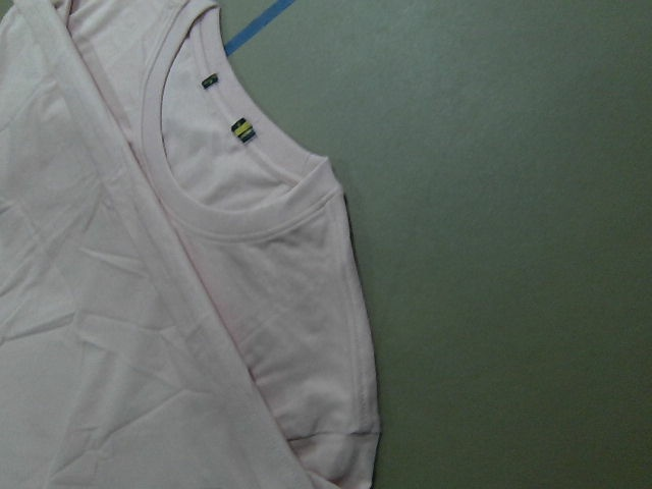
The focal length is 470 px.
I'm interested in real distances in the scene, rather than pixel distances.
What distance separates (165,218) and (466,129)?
0.20 metres

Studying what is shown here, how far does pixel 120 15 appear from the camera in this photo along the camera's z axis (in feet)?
1.21

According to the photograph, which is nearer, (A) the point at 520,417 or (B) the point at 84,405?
(A) the point at 520,417

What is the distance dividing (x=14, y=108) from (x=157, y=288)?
22.6cm

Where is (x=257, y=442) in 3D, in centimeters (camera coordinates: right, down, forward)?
(-3.9, 11.2, 26.3)

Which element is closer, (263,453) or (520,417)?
(520,417)

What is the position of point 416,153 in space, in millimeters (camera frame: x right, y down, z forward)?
(50, -50, 265)

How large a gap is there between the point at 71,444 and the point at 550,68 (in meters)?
0.37

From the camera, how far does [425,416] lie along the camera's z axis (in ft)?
0.78

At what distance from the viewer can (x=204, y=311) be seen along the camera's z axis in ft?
0.95

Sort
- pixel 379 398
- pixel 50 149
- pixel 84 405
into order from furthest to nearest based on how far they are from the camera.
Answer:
pixel 50 149
pixel 84 405
pixel 379 398

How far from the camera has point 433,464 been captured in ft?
0.76

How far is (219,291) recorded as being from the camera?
29.4 cm

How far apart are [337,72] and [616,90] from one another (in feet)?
0.50

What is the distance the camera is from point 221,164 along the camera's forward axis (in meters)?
0.31

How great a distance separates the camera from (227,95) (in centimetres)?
31.8

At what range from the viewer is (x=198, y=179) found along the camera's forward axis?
314 mm

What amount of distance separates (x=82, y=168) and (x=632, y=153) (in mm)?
354

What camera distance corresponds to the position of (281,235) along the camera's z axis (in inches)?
11.18

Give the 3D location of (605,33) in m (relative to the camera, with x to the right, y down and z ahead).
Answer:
(0.144, -0.108, 0.242)

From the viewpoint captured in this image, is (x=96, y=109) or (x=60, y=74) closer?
(x=96, y=109)

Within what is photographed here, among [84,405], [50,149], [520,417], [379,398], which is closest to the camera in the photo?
[520,417]

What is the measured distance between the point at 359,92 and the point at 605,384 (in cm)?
20.2
